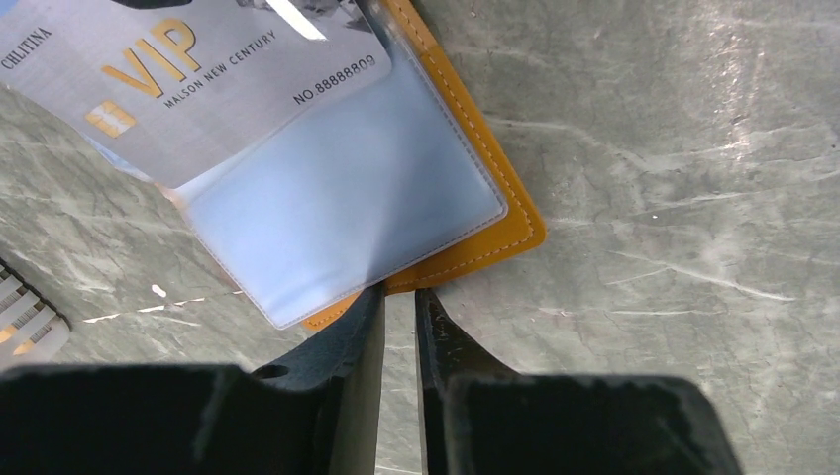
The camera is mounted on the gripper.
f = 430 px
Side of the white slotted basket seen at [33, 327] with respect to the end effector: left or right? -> left
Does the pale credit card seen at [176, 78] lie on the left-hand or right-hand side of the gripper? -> left
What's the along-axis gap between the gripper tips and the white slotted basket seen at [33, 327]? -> roughly 0.01 meters
